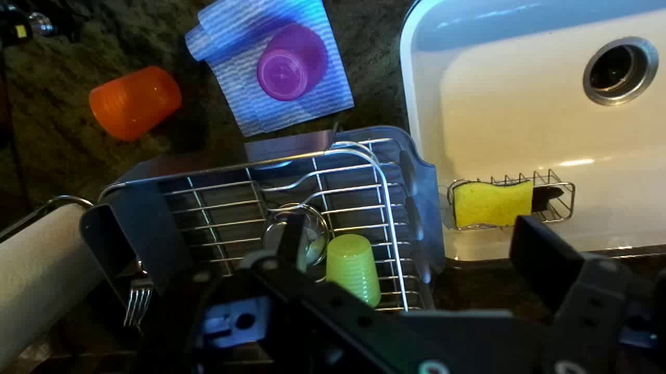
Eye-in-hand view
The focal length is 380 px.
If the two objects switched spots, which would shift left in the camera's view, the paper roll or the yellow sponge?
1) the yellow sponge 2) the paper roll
1)

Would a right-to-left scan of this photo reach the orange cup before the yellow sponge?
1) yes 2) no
2)

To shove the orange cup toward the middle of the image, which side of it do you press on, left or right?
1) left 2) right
1)

